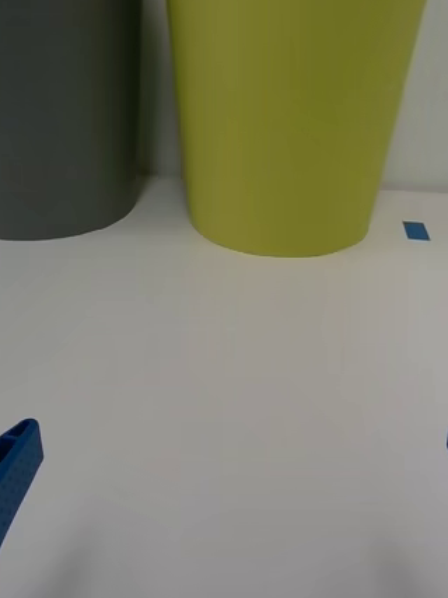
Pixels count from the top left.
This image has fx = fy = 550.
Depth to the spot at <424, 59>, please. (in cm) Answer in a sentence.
The spot at <424, 59> appears at a camera distance of 49.0 cm.
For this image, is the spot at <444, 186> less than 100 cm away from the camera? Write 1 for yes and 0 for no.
1
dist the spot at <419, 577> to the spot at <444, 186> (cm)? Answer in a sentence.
Measured point to point, the spot at <419, 577> and the spot at <444, 186> are 44.4 cm apart.
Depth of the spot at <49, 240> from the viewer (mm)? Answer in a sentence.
Relative to the camera, the spot at <49, 240> sits at a depth of 441 mm.
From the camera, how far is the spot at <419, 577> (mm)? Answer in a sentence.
Relative to the camera, the spot at <419, 577> sits at a depth of 205 mm.
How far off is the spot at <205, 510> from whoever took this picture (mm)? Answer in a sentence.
In camera coordinates, the spot at <205, 510> has a depth of 230 mm.
